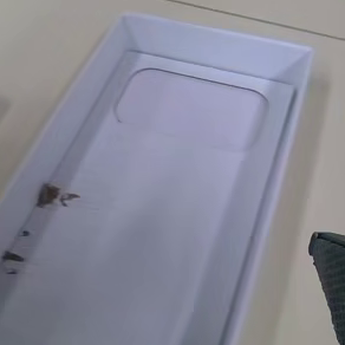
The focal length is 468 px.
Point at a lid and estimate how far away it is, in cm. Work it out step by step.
Pixel: (165, 254)
Edge pixels: (14, 179), (261, 253)
Apparent size = √((261 - 14)² + (253 - 179)²) = 258 px
Actual size ≈ 11.3 cm
Depth = focal length × actual size / apparent size = 468 × 11.3 / 258 = 20.5 cm
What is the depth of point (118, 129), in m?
0.255
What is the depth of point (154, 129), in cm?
25.3
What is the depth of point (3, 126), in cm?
26.3
